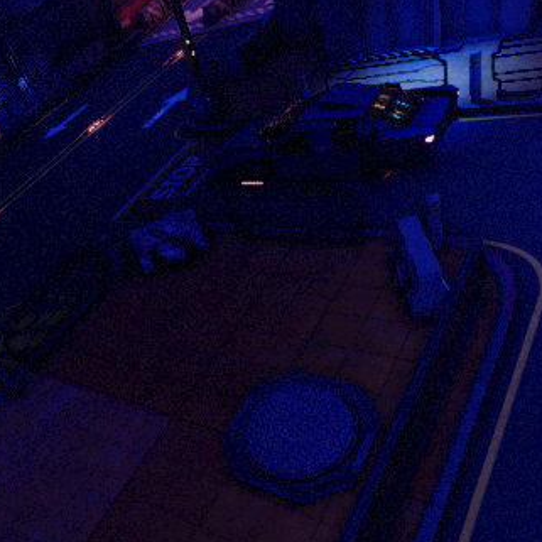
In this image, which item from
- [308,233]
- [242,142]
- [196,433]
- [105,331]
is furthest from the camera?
[242,142]

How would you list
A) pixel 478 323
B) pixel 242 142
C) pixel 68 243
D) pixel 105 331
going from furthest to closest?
pixel 68 243
pixel 242 142
pixel 105 331
pixel 478 323

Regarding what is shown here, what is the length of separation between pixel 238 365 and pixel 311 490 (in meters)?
2.62

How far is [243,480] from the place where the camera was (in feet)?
23.3

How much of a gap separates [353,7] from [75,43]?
51.9 feet

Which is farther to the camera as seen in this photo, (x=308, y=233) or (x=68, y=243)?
(x=68, y=243)

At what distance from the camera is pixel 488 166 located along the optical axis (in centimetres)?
1188

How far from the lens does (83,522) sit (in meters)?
7.09

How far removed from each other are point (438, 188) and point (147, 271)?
240 inches

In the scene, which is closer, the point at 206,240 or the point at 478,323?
the point at 478,323

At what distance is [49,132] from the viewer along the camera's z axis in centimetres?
2243

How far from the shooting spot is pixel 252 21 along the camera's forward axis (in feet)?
82.7

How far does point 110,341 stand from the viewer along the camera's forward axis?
10.2 m

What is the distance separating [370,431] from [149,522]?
3.23m

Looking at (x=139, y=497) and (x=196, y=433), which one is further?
(x=196, y=433)

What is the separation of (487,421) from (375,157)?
19.0 feet

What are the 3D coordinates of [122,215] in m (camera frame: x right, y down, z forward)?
(-4.16, -1.50, 14.65)

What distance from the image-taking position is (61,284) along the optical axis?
12.7m

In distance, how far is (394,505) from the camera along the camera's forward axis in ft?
21.0

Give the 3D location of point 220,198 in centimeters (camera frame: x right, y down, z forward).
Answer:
(-138, -176, 1385)

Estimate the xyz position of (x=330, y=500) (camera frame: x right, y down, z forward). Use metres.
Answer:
(0.70, 2.88, 6.70)

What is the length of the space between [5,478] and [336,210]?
27.4 feet

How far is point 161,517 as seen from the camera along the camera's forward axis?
6.93 meters
